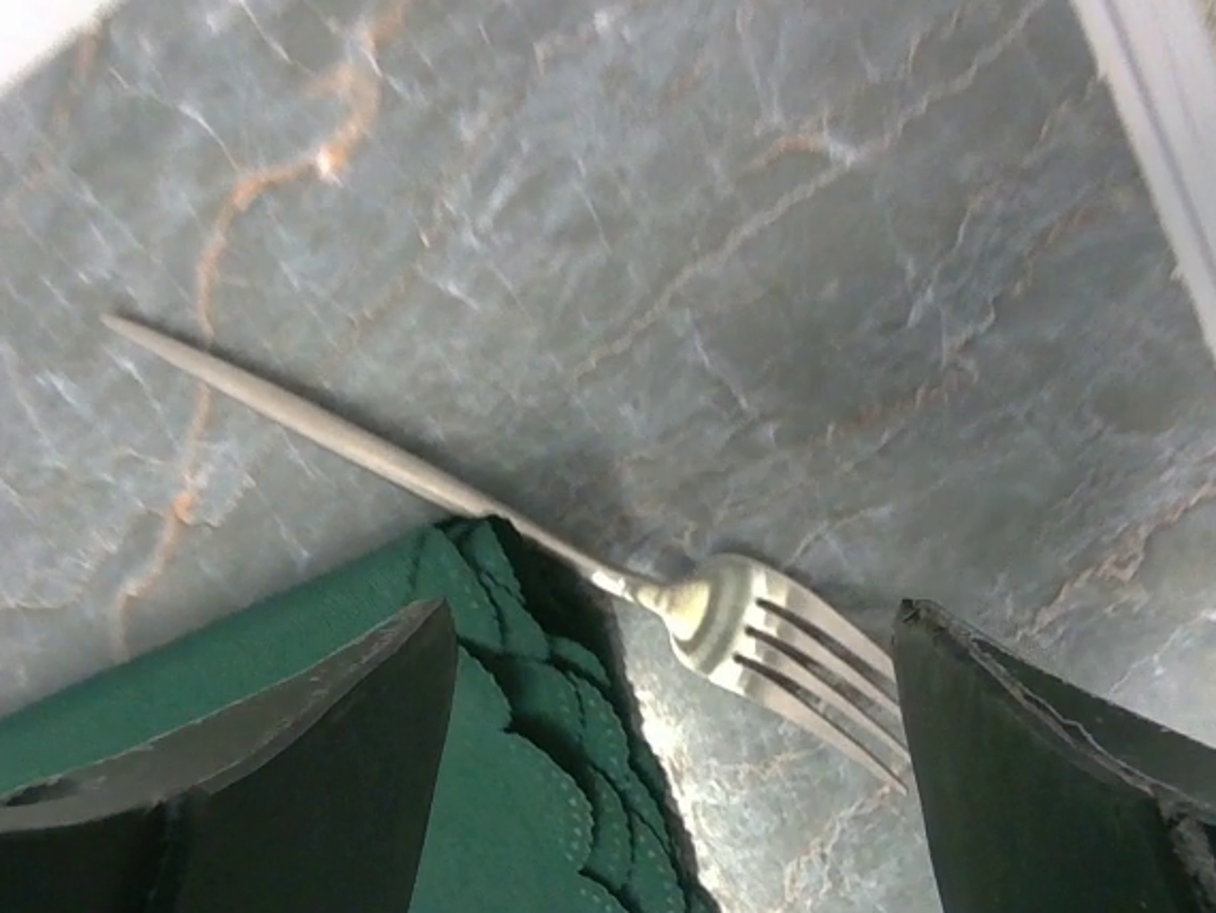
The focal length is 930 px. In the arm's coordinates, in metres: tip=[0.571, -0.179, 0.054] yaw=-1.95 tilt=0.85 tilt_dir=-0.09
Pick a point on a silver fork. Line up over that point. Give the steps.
Silver fork: at (758, 634)
Where the gripper would land: (736, 580)
Offset right in the picture: about 0.004 m
Offset up in the picture: about -0.011 m
Picture right, in the arm's axes = (cos(yaw), sin(yaw)) = (cos(-1.95), sin(-1.95)) = (-0.370, -0.929)
Picture up, in the arm's axes = (-sin(yaw), cos(yaw)) = (0.929, -0.370)
Move = offset right * picture right + offset up * picture up = 0.004 * (-0.370, -0.929) + (-0.011) * (0.929, -0.370) = (-0.012, 0.000) m
Target = tip + move = (0.571, -0.179) + (-0.012, 0.000) = (0.559, -0.179) m
Distance to move = sqrt((-0.012)^2 + 0.000^2) = 0.012 m
Lined up already (within 0.02 m)? 0.012 < 0.02, so yes
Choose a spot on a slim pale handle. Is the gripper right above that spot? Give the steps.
Slim pale handle: at (250, 389)
Where the gripper would land: (736, 580)
Offset right in the picture: about -0.117 m
Offset up in the picture: about 0.040 m
Picture right, in the arm's axes = (cos(yaw), sin(yaw)) = (cos(-1.95), sin(-1.95)) = (-0.370, -0.929)
Picture up, in the arm's axes = (-sin(yaw), cos(yaw)) = (0.929, -0.370)
Move = offset right * picture right + offset up * picture up = -0.117 * (-0.370, -0.929) + 0.040 * (0.929, -0.370) = (0.080, 0.094) m
Target = tip + move = (0.571, -0.179) + (0.080, 0.094) = (0.651, -0.085) m
Distance to move = sqrt(0.080^2 + 0.094^2) = 0.123 m
Lined up (within 0.02 m)? 0.123 >= 0.02, so no
